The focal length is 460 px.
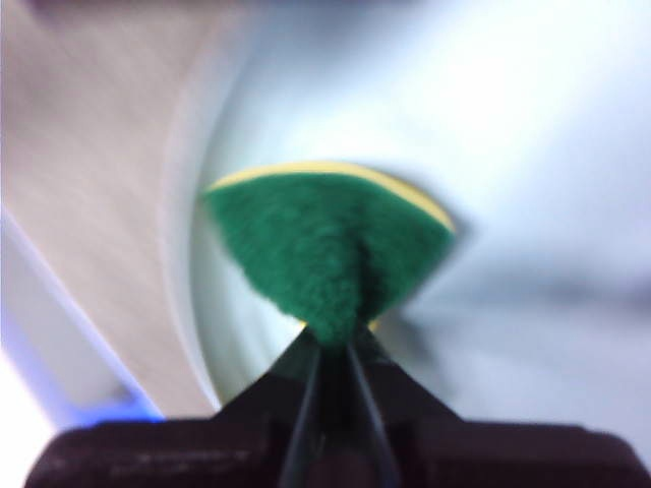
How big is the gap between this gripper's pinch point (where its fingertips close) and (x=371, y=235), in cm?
4.4

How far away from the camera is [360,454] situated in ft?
0.308

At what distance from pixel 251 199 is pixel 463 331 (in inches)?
4.02

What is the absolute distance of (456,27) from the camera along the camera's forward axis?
0.168m

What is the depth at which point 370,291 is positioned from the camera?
0.495 feet

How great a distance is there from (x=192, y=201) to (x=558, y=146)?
0.156m

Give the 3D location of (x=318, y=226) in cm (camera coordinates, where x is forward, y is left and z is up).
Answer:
(16.1, 0.5, 0.6)

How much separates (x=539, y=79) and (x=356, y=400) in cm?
13.5

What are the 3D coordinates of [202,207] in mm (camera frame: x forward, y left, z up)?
(211, 60, 16)

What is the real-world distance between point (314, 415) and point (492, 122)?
5.01 inches

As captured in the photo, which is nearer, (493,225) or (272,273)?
(272,273)

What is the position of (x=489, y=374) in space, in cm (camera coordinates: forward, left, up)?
(19.1, -6.5, -5.5)

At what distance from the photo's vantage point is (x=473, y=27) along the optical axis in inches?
6.57

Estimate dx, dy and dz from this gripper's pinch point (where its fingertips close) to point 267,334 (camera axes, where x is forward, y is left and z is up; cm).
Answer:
(9.3, 3.3, -2.0)

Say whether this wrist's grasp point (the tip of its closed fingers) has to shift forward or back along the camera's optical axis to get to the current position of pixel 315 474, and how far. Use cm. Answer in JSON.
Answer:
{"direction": "back", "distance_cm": 3.5}

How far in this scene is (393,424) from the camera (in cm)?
7.6

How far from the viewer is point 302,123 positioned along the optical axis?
0.190m

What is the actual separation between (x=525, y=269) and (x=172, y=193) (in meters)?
0.158

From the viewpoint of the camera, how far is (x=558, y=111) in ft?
0.552

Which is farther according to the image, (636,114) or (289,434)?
(636,114)

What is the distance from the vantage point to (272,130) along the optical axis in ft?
0.636

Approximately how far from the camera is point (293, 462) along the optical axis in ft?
0.256

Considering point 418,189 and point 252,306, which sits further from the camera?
point 252,306

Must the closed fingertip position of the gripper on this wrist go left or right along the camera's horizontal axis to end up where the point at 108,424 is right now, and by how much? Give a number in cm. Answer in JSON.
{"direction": "left", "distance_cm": 2.8}

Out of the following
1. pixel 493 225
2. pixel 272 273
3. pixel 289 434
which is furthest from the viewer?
pixel 493 225

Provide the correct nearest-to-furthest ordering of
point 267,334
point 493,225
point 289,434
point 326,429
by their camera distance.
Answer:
point 289,434 < point 326,429 < point 493,225 < point 267,334

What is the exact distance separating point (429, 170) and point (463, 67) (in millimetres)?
39
